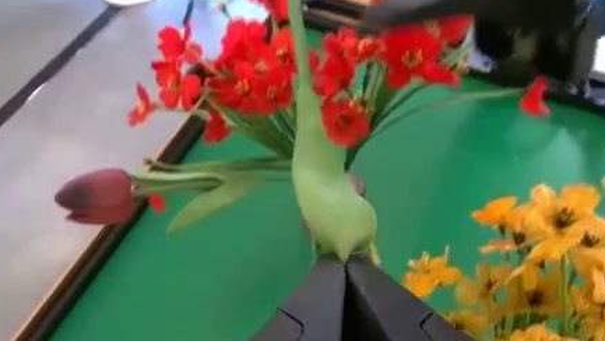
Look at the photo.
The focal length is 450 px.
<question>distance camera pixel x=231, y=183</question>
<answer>About 0.345 m.</answer>
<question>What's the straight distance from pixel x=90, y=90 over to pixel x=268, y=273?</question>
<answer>My estimate is 1.615 m.</answer>
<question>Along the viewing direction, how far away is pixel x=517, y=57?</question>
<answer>Maybe 0.221 m.</answer>
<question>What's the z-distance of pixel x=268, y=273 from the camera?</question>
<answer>0.491 m from the camera.</answer>
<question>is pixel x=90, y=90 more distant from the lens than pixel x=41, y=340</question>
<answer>yes</answer>
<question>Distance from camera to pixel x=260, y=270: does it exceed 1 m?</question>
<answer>no</answer>
